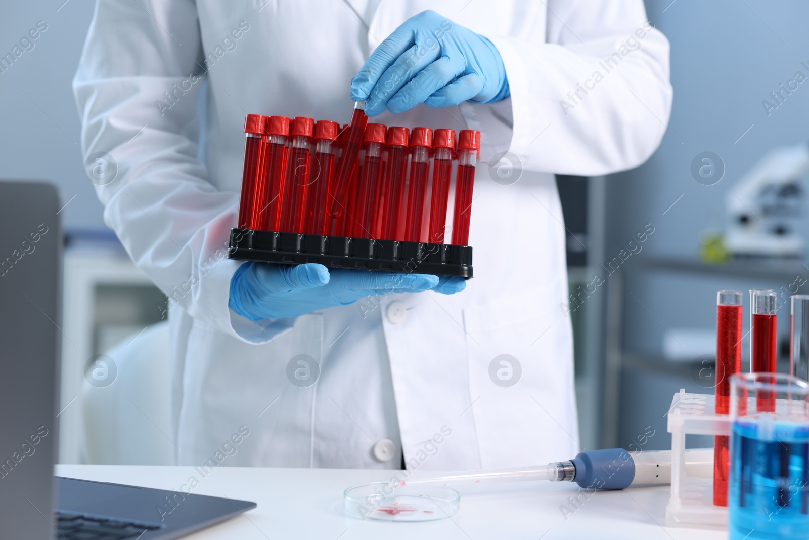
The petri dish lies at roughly 73.5 centimetres from the camera.
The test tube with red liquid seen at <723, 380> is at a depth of 71.1 centimetres.
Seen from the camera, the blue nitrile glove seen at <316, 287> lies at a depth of 84.4 centimetres.
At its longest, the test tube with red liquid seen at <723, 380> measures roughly 15.5 centimetres.
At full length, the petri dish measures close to 8.6 centimetres.
